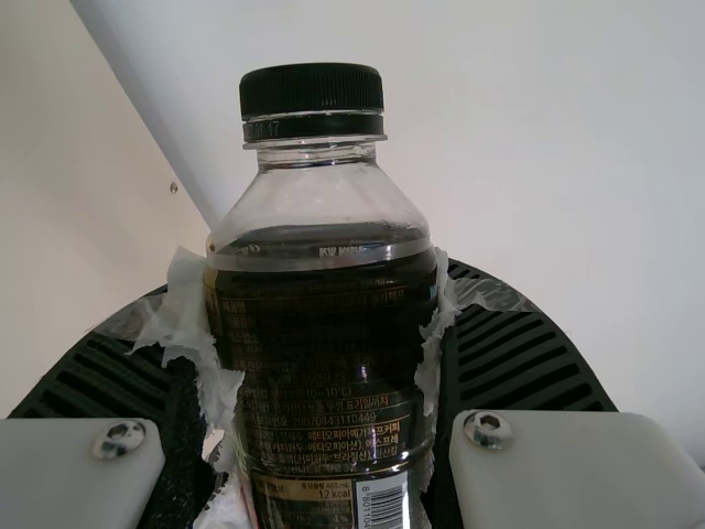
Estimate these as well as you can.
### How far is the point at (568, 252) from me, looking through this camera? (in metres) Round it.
0.63 m

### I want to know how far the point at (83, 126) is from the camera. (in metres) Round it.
0.43 m

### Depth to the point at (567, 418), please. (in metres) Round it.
0.07 m

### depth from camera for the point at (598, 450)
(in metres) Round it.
0.06 m

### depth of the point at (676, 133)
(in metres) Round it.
0.50 m

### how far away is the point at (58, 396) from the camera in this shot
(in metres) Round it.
0.08 m

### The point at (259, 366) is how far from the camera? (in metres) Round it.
0.09 m

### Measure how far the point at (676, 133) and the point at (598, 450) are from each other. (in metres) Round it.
0.58 m

